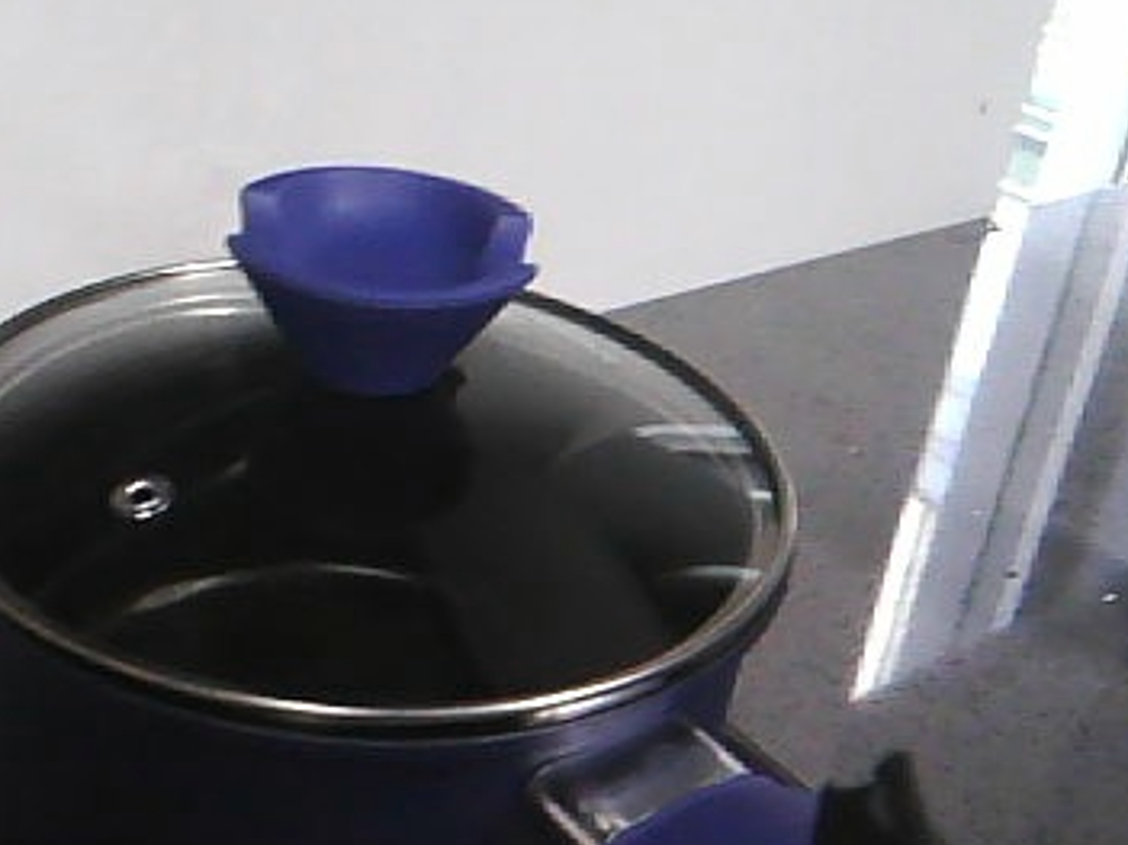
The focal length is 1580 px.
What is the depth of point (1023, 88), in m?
0.850
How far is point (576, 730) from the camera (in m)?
0.244
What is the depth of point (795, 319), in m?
0.732
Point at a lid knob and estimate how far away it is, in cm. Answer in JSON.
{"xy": [380, 265], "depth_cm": 29.7}
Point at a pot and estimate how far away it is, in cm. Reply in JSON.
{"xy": [380, 576], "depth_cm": 25.9}
